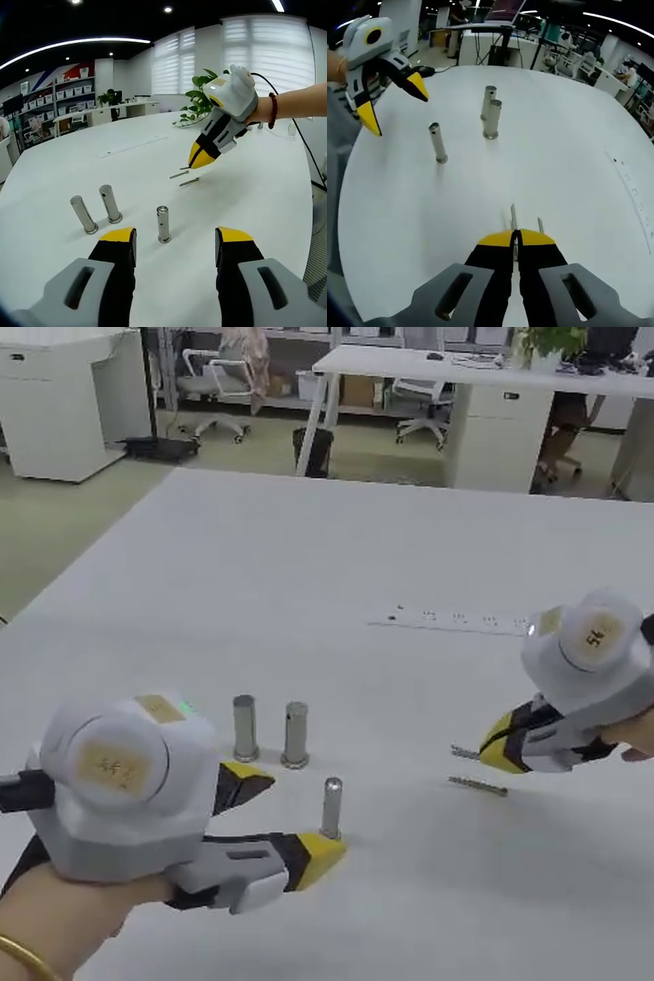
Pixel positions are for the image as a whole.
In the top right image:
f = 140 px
Compare point (x=563, y=86) with point (x=476, y=154): which one is closer to the camera? Format: JSON
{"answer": "point (x=476, y=154)"}
What's the as-the-crow-flies distance from point (x=437, y=227) to point (x=563, y=86)? (in mm) Format: JSON
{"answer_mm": 581}
Hey, which is nearer the camera, point (x=538, y=99) or point (x=453, y=180)? Format: JSON
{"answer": "point (x=453, y=180)"}
Has point (x=537, y=66) got more than 1000 millimeters of space between it and the camera? Format: JSON
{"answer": true}
the depth at point (x=437, y=227)? (in mm) Format: JSON
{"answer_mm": 152}
Estimate the distance from the camera to point (x=478, y=84). (in mm) Format: JSON
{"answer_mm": 357}
